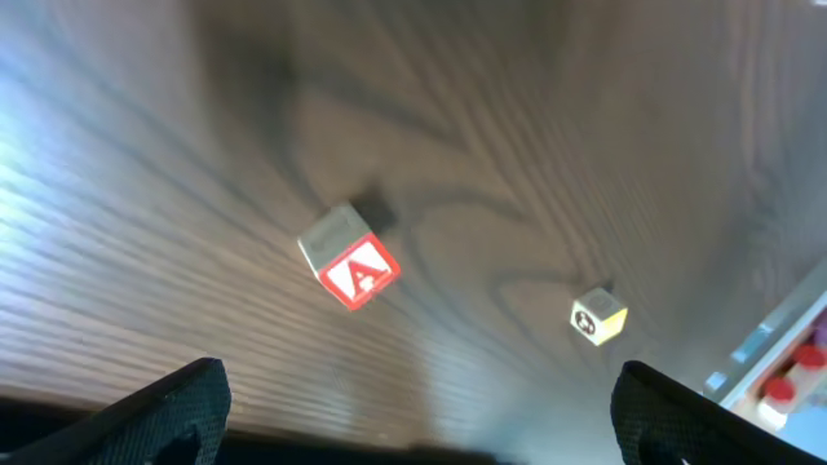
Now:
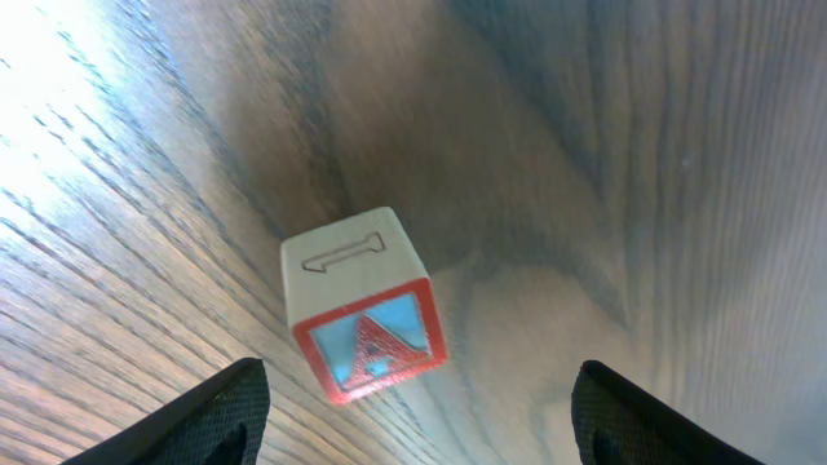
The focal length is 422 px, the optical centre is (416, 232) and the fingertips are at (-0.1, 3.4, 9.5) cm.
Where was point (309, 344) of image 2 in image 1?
[325, 280]
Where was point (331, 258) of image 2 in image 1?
[324, 237]
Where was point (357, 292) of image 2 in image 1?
[341, 250]
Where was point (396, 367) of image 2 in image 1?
[376, 283]
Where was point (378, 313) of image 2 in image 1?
[355, 257]
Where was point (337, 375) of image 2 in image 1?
[348, 294]
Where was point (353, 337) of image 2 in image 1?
[348, 273]
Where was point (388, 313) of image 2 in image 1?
[360, 256]
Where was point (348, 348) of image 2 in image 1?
[348, 279]
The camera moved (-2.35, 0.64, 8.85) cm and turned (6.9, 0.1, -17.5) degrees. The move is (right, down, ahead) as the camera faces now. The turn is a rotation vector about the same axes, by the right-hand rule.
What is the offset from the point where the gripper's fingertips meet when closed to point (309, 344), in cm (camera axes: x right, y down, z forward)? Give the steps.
In image 1: (325, 280)
Lens distortion: small
With the camera's turn undone = (325, 280) rotated by (-6.9, -0.1, 17.5) degrees = (304, 301)
Parallax in y = 301 − 344 = -43 px
Pixels from centre = 301 − 232 = 69 px
Depth = (focal length × move down − pixels from centre × move ahead) / parallax = (422 × 0.64 − 69 × 8.85) / (-43) = (270.08 − 610.65) / (-43) = -340.57 / (-43) = 7.9 cm
Right of the camera = (x − centre x) × depth / focal length = (309 − 416) × 7.9 / 422 = -2.0 cm
Down from the camera = (y − centre y) × depth / focal length = (344 − 232) × 7.9 / 422 = 2.1 cm
From the fingertips = (right, down, depth) − fingertips = (-2.0, 2.1, 7.9) − (-0.1, 3.4, 9.5) = (-1.9, -1.3, -1.6) cm
Between the fingers? no
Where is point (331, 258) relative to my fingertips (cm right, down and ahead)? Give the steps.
In image 1: (324, 237)
Lens distortion: small, but the point shifts too little to triangulate reliably
Estimated depth ≈ 9.4 cm
Right of the camera = (x − centre x) × depth / focal length = (331 − 416) × 9.4 / 422 = -1.9 cm
Down from the camera = (y − centre y) × depth / focal length = (258 − 232) × 9.4 / 422 = 0.6 cm
From the fingertips = (right, down, depth) − fingertips = (-1.9, 0.6, 9.4) − (-0.1, 3.4, 9.5) = (-1.8, -2.8, -0.1) cm
Between the fingers? no
